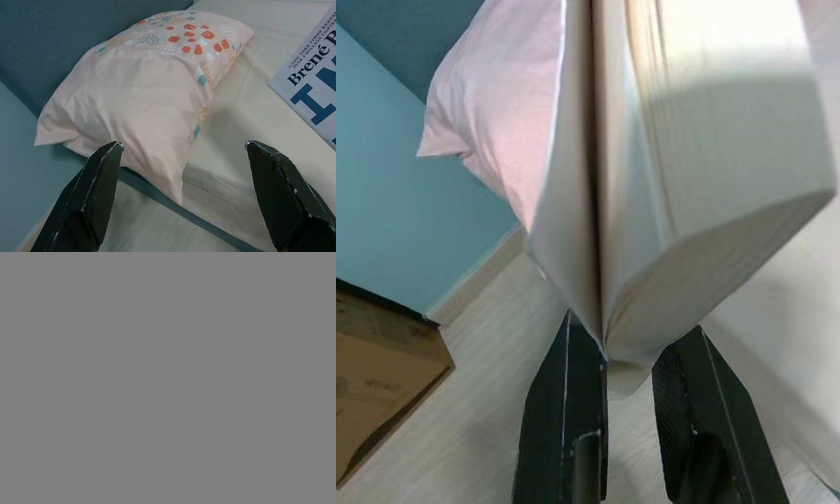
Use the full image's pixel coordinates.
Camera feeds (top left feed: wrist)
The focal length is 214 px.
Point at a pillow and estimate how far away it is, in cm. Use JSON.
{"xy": [142, 89], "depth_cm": 46.1}
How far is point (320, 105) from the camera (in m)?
0.243
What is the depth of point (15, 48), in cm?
43.8
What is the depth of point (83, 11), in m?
0.537
